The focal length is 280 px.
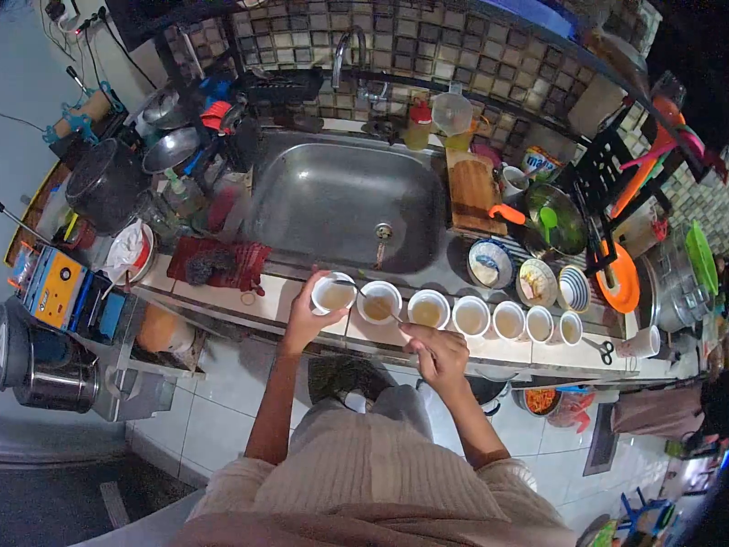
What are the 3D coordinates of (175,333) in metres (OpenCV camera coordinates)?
(-0.856, 0.274, 1.047)

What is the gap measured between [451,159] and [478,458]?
632mm

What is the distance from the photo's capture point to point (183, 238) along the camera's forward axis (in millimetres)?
521

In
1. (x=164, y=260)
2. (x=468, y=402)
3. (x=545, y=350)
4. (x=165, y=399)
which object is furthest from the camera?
(x=165, y=399)

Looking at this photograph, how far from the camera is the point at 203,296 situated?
52.0 centimetres

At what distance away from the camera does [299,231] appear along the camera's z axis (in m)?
0.755

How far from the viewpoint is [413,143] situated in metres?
0.705

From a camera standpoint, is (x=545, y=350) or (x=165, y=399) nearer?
(x=545, y=350)

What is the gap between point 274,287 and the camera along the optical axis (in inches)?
21.02

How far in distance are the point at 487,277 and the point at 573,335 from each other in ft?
0.783

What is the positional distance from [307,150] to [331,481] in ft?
2.655

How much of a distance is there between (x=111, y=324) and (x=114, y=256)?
39.6cm

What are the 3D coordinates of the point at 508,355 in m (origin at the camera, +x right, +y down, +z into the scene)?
(0.301, 0.163, 0.505)

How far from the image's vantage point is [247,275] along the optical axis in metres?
0.527

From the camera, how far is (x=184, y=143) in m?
0.539

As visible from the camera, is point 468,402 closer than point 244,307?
Yes

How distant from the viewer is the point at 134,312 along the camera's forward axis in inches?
27.04

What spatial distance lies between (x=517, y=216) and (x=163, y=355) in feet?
4.829

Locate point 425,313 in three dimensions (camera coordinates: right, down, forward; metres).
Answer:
(0.110, 0.071, 0.492)

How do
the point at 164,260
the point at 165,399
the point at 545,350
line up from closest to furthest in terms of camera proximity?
1. the point at 545,350
2. the point at 164,260
3. the point at 165,399

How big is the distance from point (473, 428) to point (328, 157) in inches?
30.88

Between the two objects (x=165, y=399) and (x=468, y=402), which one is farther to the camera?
(x=165, y=399)

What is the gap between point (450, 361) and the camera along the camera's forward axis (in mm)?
298
